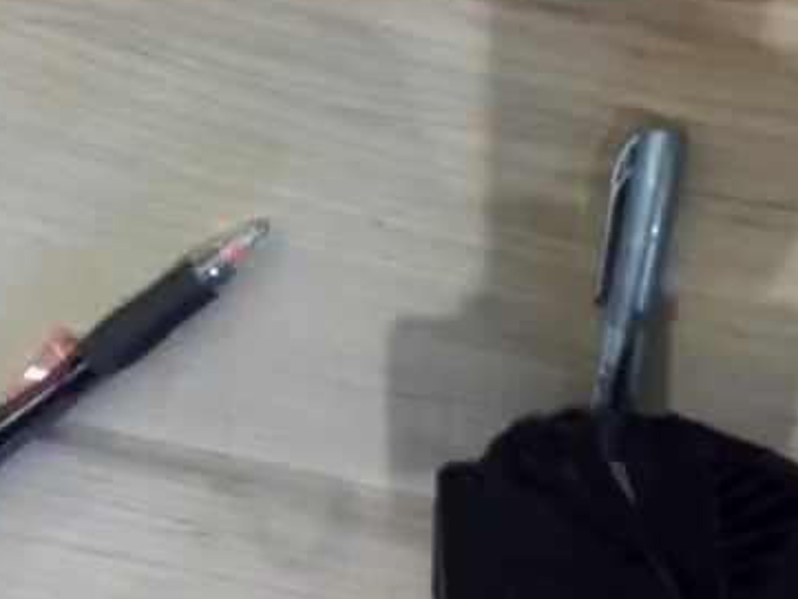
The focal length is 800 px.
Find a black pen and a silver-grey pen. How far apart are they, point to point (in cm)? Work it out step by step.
Black pen: pixel (34, 387), depth ≈ 19.0 cm
Silver-grey pen: pixel (635, 230), depth ≈ 17.8 cm
Offset in the image plane ≈ 14.3 cm
Depth offset = 19.0 - 17.8 = 1.2 cm
Straight-line distance = sqrt(offset in the image plane^2 + depth offset^2) = sqrt(14.3^2 + 1.2^2) = 14.4 cm
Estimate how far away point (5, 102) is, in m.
0.17
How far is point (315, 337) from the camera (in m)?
0.20
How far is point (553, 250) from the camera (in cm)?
18.9
